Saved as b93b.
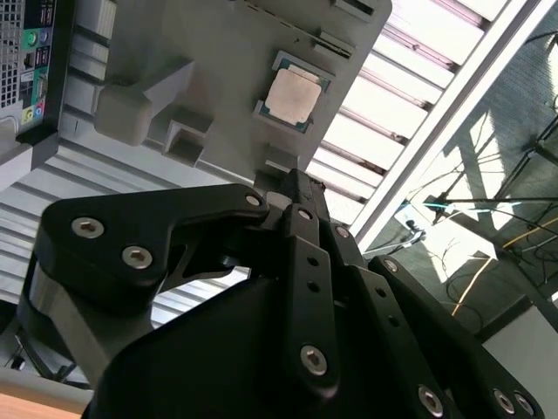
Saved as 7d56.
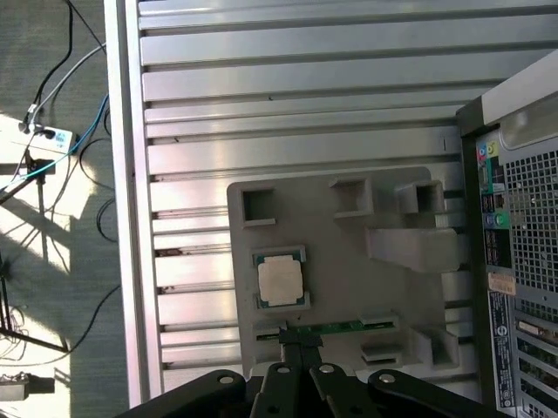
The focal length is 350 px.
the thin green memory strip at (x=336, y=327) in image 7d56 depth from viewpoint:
35.0 cm
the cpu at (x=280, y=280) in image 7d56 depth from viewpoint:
34.4 cm
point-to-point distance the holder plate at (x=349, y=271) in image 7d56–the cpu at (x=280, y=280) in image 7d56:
7.3 cm
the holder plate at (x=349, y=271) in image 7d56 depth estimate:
36.0 cm
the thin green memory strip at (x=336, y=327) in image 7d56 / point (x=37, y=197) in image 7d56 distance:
122.1 cm
